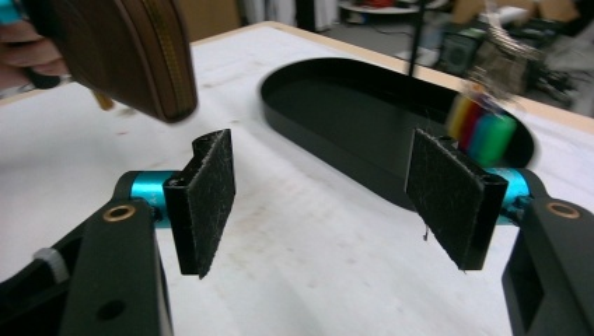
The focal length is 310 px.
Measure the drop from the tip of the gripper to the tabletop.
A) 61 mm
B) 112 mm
B
